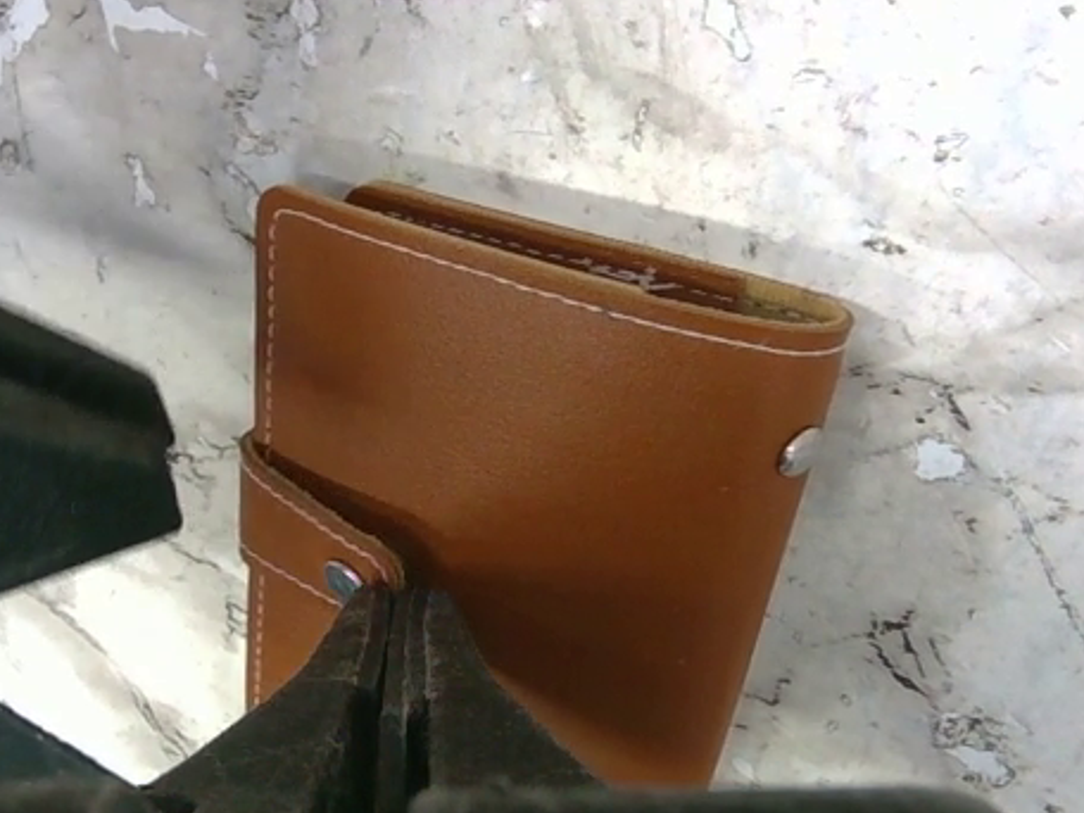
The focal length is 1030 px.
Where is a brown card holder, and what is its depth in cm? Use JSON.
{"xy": [543, 391], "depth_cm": 12.8}
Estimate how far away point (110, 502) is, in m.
0.12
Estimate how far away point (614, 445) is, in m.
0.13
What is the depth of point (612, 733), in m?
0.15
